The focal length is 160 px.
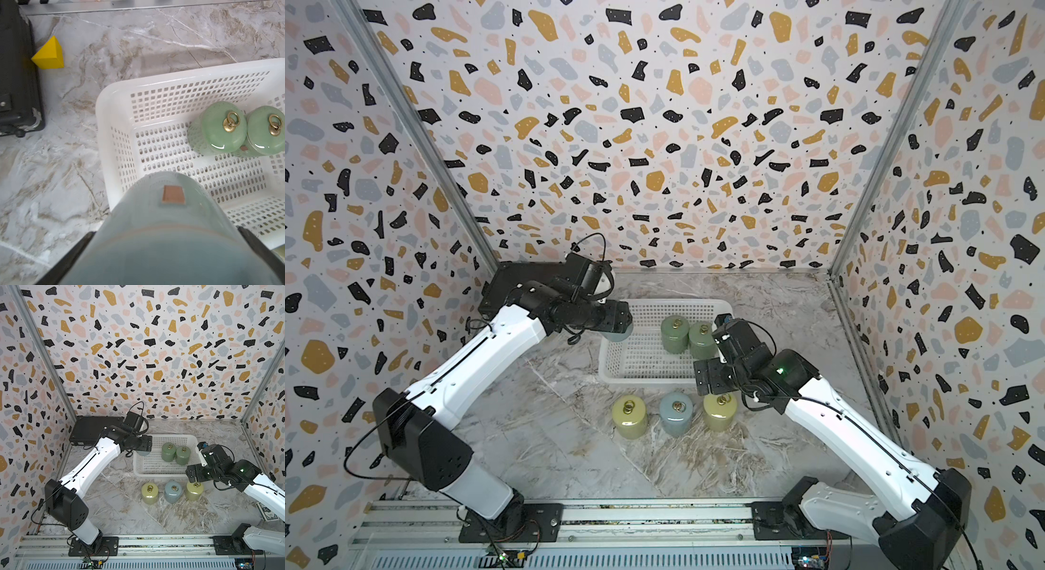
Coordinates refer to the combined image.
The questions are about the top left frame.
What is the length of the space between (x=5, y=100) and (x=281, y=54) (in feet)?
1.87

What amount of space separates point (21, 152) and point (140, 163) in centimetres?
21.0

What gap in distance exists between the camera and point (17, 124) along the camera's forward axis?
0.920ft

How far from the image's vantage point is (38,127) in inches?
12.00

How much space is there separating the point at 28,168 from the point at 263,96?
46.3cm

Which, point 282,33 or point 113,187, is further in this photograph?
point 282,33

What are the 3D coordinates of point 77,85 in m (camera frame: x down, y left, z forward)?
(-0.104, 0.122, 0.342)

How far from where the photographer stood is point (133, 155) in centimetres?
30.9

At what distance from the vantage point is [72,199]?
30.9 centimetres

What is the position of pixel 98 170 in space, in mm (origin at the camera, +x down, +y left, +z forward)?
(51, 78, 317)

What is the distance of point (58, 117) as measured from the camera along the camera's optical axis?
332 millimetres

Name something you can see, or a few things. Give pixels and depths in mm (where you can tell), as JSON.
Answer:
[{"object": "white perforated basket", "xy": [102, 110], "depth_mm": 226}, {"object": "yellow triangular block", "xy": [49, 54], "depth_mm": 321}, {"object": "pale blue-grey canister", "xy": [165, 221]}]

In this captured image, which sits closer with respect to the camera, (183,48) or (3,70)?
(3,70)

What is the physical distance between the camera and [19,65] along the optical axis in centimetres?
28.7

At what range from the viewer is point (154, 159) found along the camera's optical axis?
314 millimetres

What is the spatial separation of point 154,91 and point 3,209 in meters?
0.31

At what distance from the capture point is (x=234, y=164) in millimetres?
313

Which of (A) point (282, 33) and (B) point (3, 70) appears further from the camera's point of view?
(A) point (282, 33)
